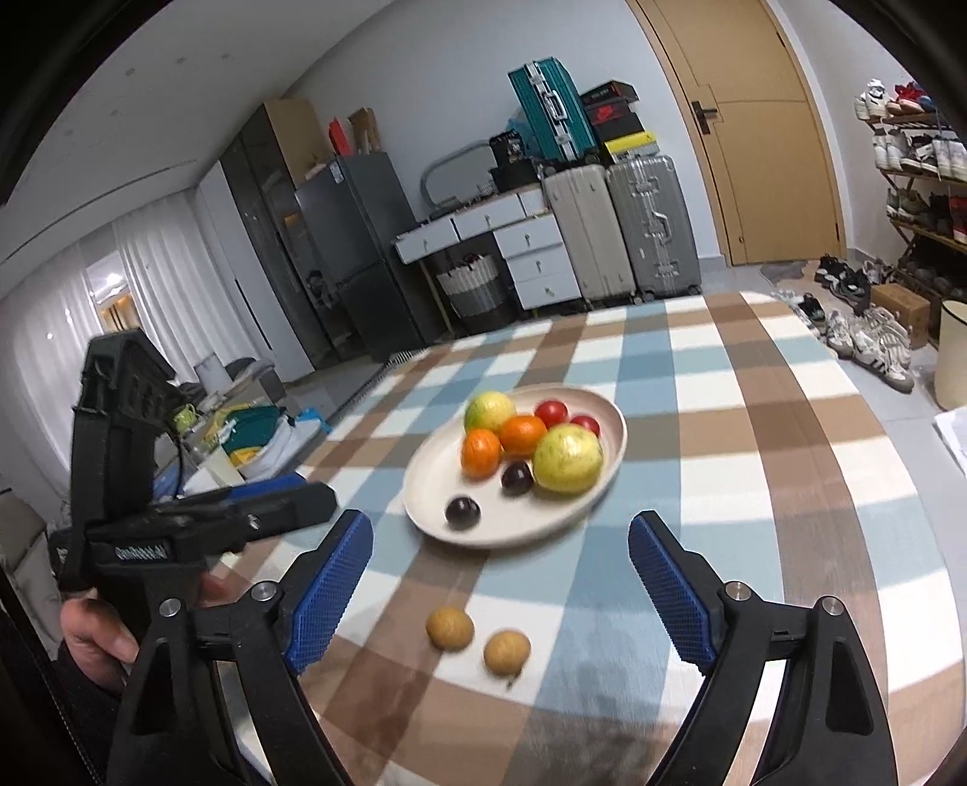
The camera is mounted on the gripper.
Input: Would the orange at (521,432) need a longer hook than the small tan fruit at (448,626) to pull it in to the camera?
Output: Yes.
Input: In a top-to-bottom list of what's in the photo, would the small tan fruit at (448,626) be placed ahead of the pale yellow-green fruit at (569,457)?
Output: No.
